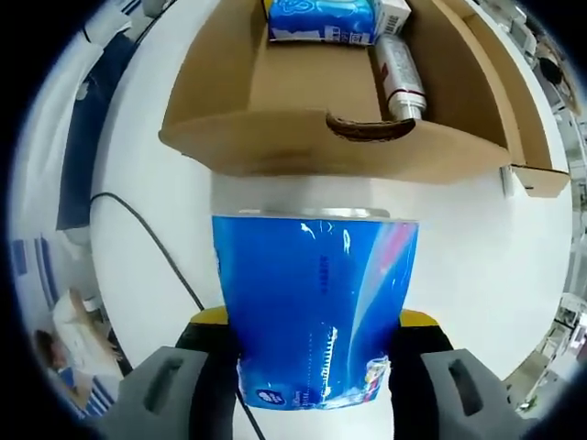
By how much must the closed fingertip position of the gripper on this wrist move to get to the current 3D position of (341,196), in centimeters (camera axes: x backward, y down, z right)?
(-1.2, -7.5, 1.4)

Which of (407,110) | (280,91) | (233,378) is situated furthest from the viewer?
(280,91)

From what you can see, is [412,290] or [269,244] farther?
[412,290]

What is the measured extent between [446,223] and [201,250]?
21.2cm

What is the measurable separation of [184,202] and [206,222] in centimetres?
3.0

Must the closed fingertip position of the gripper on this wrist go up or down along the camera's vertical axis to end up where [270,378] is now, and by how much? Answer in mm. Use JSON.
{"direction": "down", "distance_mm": 19}

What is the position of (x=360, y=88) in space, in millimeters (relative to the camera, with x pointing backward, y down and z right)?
(-133, -117, 47)

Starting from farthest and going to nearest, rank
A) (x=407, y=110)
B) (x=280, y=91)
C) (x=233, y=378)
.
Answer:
(x=280, y=91) > (x=407, y=110) > (x=233, y=378)

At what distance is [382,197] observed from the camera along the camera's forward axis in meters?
0.139

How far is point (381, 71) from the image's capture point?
0.122m

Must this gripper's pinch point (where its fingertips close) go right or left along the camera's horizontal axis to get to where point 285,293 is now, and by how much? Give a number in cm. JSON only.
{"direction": "left", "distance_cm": 1.9}

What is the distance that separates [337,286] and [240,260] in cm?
3.7

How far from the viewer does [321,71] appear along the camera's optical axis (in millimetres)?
133

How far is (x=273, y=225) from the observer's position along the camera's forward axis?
0.217ft

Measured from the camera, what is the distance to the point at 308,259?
0.065 meters

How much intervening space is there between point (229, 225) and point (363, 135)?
2.30 inches

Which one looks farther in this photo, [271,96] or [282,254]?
[271,96]

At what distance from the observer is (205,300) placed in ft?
0.491

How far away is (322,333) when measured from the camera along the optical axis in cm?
6.8

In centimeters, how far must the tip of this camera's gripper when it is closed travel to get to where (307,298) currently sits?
6.7

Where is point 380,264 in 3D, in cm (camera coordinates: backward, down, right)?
(-6.7, 1.5, 2.7)

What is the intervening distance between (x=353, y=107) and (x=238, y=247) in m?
0.138

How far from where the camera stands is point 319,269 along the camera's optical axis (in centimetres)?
6.6

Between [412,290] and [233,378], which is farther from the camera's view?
[412,290]

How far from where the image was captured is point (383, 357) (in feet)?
0.239

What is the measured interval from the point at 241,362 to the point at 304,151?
0.345ft

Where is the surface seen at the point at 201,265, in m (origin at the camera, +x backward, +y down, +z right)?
(-0.148, 0.037, -0.092)
